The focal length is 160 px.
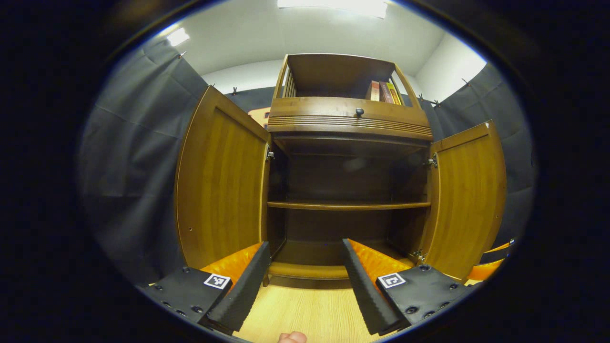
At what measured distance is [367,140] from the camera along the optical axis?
367mm

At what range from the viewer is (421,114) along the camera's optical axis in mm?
341

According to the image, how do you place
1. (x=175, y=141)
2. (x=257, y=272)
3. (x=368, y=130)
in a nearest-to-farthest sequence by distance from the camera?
1. (x=257, y=272)
2. (x=368, y=130)
3. (x=175, y=141)

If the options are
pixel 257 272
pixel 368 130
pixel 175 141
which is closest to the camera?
pixel 257 272

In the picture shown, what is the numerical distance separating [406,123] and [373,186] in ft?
1.426

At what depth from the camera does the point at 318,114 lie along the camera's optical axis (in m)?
0.364

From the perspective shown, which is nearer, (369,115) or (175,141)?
(369,115)

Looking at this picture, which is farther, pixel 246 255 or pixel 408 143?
pixel 408 143

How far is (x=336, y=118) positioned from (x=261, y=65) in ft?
6.927

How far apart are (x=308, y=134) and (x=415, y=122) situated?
33.0 centimetres

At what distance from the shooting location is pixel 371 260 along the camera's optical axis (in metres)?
0.099

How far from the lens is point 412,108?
1.145 feet

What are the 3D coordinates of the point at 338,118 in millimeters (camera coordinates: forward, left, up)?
(359, -86, 157)

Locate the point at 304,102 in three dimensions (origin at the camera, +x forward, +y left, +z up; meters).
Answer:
(0.372, -0.001, 0.218)

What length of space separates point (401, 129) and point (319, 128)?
0.230 metres

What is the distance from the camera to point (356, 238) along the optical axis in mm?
692

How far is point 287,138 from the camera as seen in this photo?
0.386 meters

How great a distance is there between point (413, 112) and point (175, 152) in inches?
46.50

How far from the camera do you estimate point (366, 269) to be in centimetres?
8.8

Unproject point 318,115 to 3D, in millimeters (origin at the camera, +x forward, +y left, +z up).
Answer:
(363, -37, 169)

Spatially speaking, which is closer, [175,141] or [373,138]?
[373,138]

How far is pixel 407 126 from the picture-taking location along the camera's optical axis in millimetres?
344

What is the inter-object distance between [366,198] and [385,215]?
15.3 centimetres
